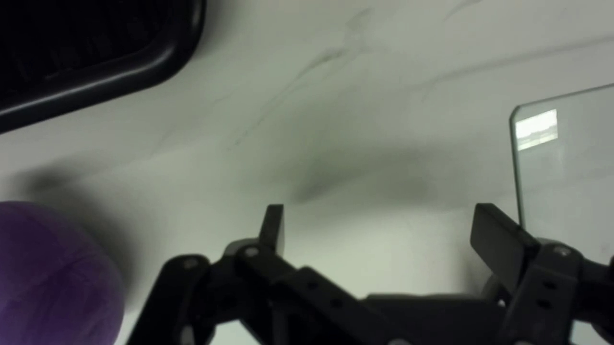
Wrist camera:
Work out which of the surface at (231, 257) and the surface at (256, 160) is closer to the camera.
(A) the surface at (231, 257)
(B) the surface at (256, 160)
A

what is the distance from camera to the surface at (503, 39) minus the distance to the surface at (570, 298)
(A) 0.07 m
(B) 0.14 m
A

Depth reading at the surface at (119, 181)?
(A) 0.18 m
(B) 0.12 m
A

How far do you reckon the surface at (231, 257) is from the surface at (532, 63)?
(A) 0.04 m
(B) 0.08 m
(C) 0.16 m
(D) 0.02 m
C

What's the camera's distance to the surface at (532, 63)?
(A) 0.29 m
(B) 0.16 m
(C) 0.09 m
B

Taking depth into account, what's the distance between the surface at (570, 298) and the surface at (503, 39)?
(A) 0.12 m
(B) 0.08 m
A

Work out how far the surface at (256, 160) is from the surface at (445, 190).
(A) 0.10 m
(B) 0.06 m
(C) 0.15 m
A

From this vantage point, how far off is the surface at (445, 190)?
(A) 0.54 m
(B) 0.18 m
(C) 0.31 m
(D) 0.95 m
B

